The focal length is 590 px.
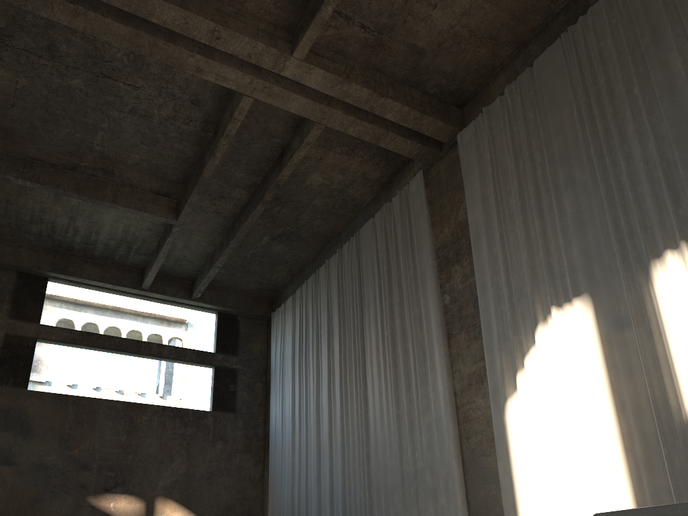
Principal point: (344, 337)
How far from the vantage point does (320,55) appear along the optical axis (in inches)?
391

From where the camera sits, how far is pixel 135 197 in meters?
13.3

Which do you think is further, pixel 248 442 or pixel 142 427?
pixel 248 442

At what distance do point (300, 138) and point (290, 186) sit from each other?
2.01 meters

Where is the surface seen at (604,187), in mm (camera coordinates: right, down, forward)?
(3475, -2003, 7882)

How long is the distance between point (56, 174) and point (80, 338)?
4.72 meters

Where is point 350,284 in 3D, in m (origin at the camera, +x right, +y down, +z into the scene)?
(0.15, -1.25, 13.83)

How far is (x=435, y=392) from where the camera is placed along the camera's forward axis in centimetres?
1036

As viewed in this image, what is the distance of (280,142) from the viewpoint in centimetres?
1215

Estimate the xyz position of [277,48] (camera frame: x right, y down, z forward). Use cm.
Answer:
(-106, -463, 945)

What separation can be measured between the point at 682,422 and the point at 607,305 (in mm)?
1757

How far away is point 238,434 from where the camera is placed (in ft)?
55.4

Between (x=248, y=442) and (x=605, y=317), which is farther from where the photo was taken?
(x=248, y=442)

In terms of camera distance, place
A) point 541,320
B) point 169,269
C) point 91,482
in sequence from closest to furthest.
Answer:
point 541,320
point 91,482
point 169,269

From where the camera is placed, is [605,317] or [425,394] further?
[425,394]

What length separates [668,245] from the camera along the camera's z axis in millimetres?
6958

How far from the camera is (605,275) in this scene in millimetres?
7682

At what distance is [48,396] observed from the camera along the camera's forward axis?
1474 centimetres

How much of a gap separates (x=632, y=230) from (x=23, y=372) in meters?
13.8

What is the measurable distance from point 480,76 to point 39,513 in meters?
13.4

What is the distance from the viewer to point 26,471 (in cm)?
1392

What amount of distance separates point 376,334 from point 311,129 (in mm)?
4274

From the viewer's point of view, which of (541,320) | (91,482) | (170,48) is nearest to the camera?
(541,320)
